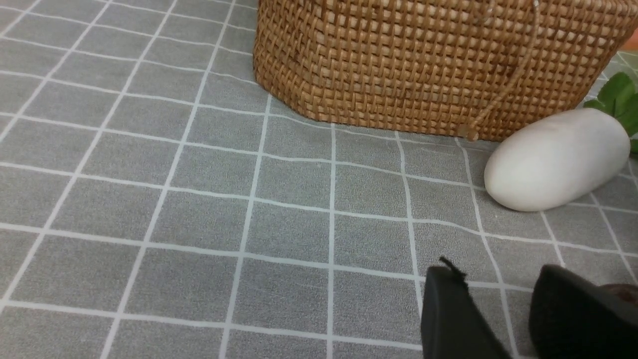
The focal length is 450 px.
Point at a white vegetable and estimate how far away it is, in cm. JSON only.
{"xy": [565, 153], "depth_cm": 28.0}
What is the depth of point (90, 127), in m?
0.28
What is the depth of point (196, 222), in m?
0.24
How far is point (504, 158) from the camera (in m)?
0.29
